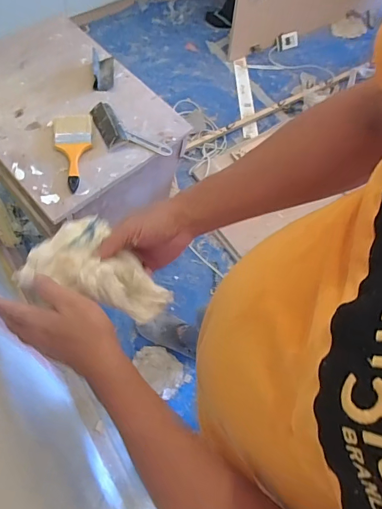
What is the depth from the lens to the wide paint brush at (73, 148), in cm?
93.3
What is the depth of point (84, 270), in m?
0.43
